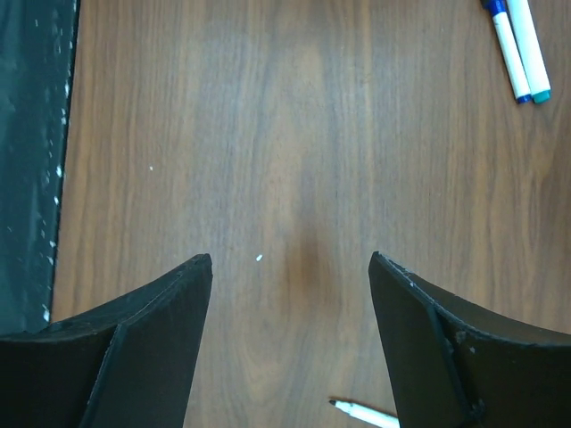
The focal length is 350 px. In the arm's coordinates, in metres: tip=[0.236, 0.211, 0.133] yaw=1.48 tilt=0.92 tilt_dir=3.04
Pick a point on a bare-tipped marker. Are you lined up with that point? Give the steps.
Bare-tipped marker: pixel (364, 413)
Spot straight below the gripper: (289, 249)
Error right in the picture ≈ 0.056 m
Error up in the picture ≈ -0.123 m
Picture right, in the arm's axes = (cos(yaw), sin(yaw)) = (cos(1.48), sin(1.48)) = (0.091, 0.996)
Picture up, in the arm's axes = (-sin(yaw), cos(yaw)) = (-0.996, 0.091)
Move = error right × picture right + error up × picture up = 0.056 × (0.091, 0.996) + (-0.123) × (-0.996, 0.091) = (0.128, 0.045) m
Target = tip + move = (0.236, 0.211) + (0.128, 0.045) = (0.364, 0.256) m
Distance to move = √(0.128² + 0.045²) = 0.136 m
Lined up (within 0.02 m)? 0.136 ≥ 0.02, so no
